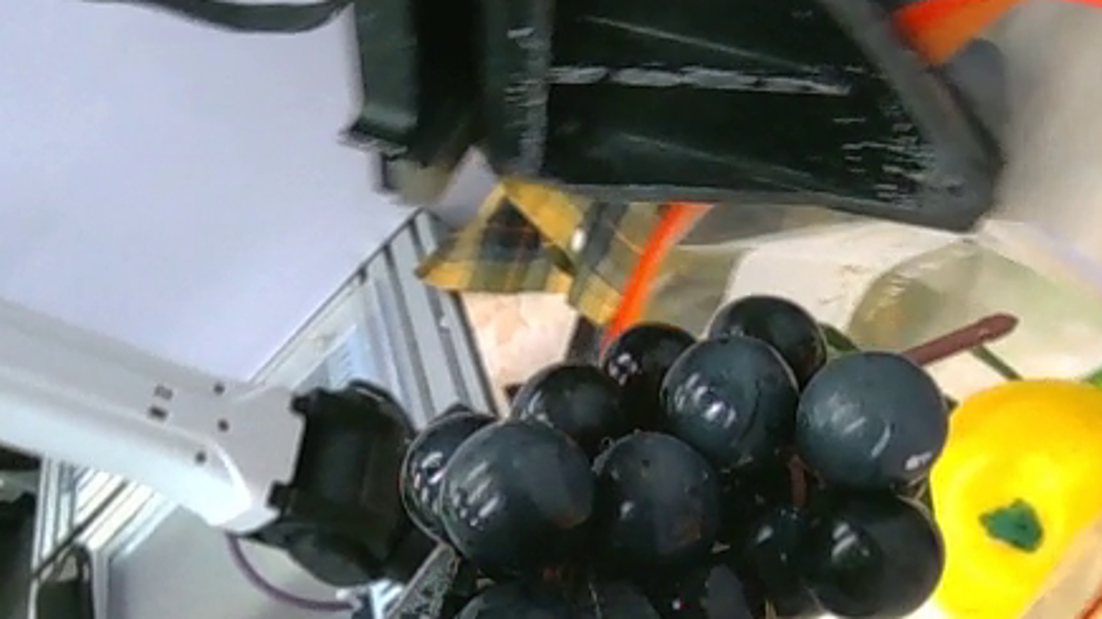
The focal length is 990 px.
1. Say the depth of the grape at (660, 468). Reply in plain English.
Measured from the camera, the grape at (660, 468) is 12.5 cm away.
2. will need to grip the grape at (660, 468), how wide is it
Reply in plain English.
The physical width of the grape at (660, 468) comes out to 1.6 cm.
